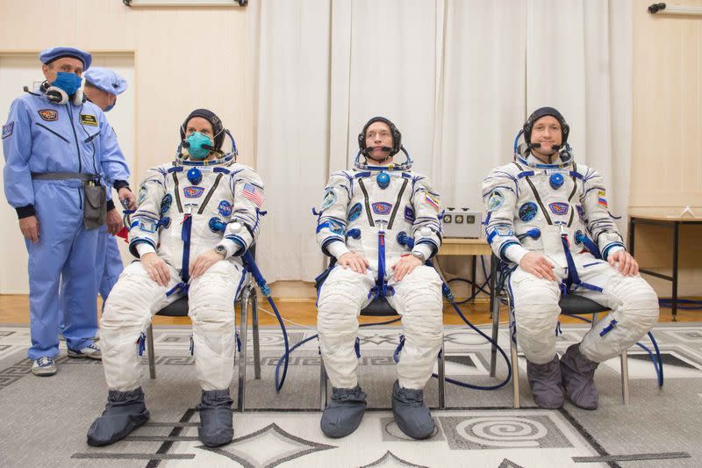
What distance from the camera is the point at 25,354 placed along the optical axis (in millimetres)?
2975

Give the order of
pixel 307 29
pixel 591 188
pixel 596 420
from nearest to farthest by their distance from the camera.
1. pixel 596 420
2. pixel 591 188
3. pixel 307 29

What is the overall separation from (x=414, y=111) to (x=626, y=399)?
2.70m

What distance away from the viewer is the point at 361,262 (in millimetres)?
2209

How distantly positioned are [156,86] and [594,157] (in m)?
3.64

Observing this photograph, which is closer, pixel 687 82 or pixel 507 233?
pixel 507 233

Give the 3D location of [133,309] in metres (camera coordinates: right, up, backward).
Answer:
(-0.81, -0.28, -1.99)

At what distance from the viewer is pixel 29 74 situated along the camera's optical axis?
461cm

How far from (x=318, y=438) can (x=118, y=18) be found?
395 cm

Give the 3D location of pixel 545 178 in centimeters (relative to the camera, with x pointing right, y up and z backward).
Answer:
(91, 26, -249)

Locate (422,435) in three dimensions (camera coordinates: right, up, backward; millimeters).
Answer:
(259, -729, -1925)

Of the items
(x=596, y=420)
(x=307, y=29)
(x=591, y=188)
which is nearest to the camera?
(x=596, y=420)

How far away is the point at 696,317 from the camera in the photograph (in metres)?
3.97

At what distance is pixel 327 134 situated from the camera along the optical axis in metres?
4.37

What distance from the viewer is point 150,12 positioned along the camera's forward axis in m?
4.39

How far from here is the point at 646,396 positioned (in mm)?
2391

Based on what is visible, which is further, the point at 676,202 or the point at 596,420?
the point at 676,202

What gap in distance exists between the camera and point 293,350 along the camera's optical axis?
312cm

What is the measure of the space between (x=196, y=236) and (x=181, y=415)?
0.74 m

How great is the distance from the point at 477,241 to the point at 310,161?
4.84ft

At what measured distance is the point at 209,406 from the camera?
6.49 ft

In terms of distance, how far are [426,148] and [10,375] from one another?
10.3 ft

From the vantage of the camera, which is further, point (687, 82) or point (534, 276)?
point (687, 82)
